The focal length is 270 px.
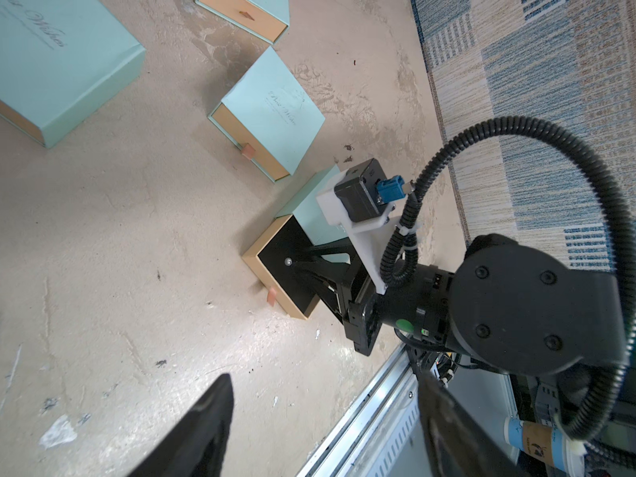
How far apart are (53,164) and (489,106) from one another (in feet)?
2.39

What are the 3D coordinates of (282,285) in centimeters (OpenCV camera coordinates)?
(-3.5, 4.3, 26.7)

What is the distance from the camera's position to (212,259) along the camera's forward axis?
25.2 cm

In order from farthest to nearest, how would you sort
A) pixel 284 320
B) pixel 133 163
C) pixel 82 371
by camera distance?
pixel 284 320 → pixel 133 163 → pixel 82 371

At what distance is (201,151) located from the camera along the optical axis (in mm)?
254

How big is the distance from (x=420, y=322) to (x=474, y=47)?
0.63 m

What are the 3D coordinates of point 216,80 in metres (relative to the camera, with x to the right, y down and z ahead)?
(-0.101, -0.149, 0.269)

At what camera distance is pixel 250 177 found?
11.20 inches

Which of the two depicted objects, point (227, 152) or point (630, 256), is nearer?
point (630, 256)

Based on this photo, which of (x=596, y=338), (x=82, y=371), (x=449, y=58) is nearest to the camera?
(x=596, y=338)

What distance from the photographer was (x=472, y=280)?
0.460ft

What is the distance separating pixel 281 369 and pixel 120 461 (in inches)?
5.37

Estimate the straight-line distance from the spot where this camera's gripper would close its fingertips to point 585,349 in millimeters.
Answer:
119

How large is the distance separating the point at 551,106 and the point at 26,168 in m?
0.76

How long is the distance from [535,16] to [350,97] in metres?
0.42

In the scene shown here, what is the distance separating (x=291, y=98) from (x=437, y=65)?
0.53 metres

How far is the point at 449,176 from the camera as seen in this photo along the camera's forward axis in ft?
2.04

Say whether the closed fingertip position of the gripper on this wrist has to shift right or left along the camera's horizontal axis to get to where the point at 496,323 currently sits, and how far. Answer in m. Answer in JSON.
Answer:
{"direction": "right", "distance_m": 0.086}

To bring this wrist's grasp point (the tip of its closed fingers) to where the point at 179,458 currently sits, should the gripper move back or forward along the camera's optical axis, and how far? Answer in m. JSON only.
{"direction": "back", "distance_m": 0.033}

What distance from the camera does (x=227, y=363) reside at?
0.25 metres

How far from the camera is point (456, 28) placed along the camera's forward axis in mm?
573

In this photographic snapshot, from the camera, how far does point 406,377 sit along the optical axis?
0.44 meters

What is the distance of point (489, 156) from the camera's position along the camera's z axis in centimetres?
61.0

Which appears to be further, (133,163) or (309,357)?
(309,357)

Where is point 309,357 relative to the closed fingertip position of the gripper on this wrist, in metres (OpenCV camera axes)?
(-0.013, 0.081, 0.217)

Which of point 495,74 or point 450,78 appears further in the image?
point 450,78

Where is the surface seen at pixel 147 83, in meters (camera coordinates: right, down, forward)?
(-0.144, -0.123, 0.228)
